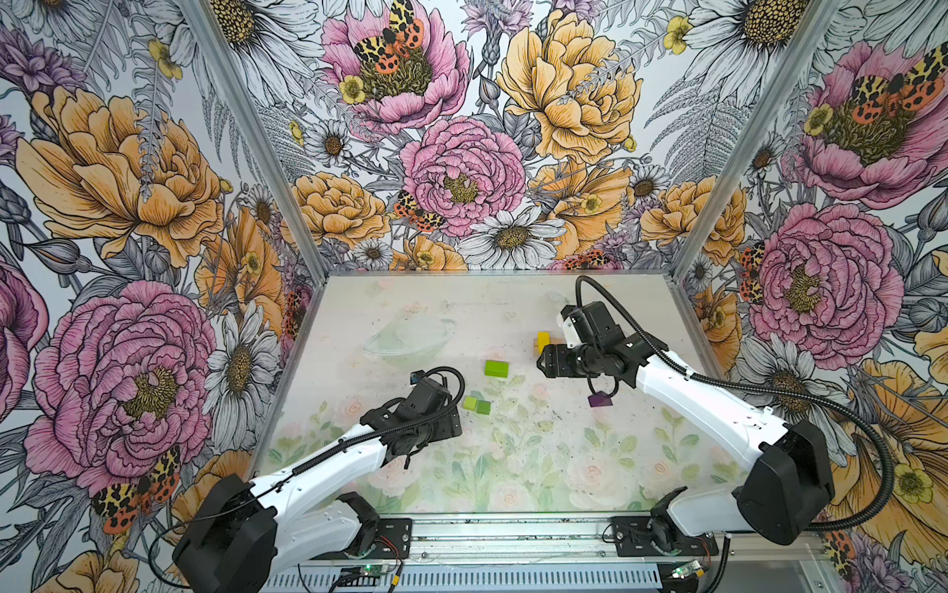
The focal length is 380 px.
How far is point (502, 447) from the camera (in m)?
0.877
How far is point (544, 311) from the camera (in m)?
1.141
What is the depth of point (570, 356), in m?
0.737
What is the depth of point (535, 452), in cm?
87.2
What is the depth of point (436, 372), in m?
0.766
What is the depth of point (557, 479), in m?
0.834
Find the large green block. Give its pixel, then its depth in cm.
(494, 368), 101.7 cm
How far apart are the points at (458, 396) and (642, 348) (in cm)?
32.3
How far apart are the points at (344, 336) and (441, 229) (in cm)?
42.6
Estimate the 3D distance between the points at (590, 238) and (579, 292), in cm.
51.4
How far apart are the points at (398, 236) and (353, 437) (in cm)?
74.1
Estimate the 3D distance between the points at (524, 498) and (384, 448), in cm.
39.1
